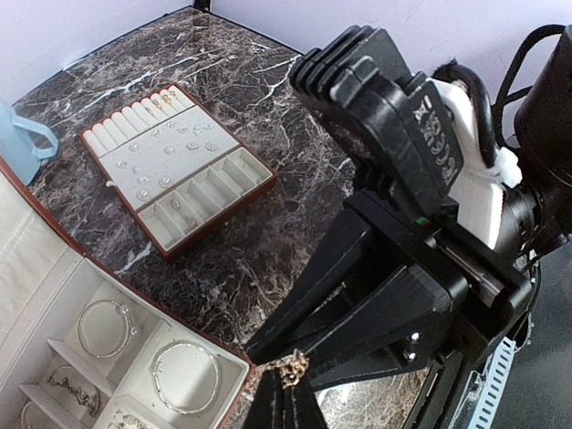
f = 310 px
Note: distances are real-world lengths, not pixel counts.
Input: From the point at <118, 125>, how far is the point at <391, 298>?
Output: ~0.377 m
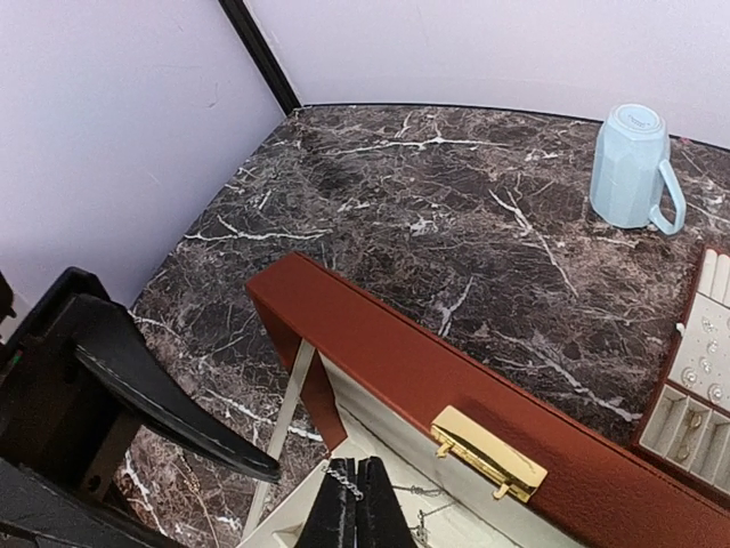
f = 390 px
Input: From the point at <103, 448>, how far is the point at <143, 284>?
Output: ~0.588 m
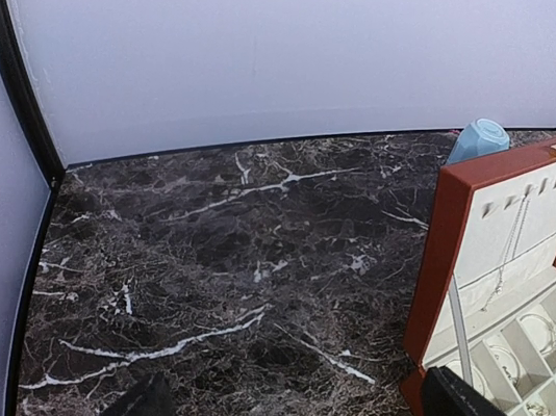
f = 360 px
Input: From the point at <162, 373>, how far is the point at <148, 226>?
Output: ~0.195 m
